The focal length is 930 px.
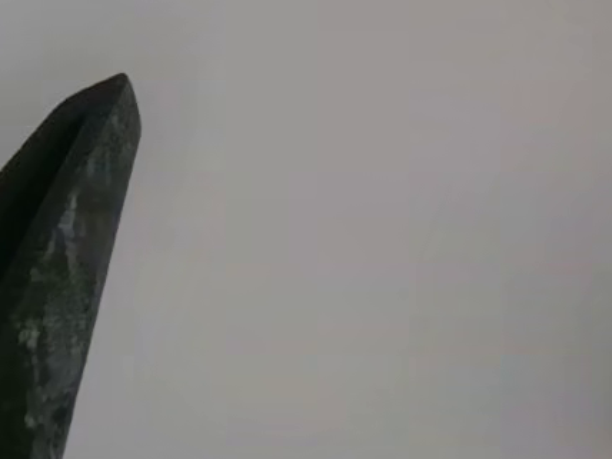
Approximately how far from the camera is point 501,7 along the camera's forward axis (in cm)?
30.5

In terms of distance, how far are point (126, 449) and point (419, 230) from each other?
110 millimetres

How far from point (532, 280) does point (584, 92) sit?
6.7cm

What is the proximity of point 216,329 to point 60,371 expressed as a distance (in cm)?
19.1

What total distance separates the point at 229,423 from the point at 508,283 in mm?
97

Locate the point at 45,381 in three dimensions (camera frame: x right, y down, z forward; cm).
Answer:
(-2.5, 1.4, 9.3)

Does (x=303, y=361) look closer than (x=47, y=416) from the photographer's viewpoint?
No

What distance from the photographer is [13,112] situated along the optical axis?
0.288 metres

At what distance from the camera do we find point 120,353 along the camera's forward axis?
286 mm

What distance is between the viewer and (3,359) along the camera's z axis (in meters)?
0.084

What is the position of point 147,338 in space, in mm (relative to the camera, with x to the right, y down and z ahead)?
(-46, 32, 287)

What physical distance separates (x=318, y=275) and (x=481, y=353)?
5.8 centimetres

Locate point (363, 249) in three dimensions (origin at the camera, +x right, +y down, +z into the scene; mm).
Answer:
(19, 6, 294)

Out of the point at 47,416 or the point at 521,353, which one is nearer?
the point at 47,416

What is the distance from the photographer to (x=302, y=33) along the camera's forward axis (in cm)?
29.8

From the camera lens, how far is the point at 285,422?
0.947ft

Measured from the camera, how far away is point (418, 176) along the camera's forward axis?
298 millimetres

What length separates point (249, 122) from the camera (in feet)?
0.965

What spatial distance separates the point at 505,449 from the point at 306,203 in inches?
3.94

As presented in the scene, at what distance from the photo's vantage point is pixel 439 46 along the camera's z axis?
0.990 feet

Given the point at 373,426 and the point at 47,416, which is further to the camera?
the point at 373,426
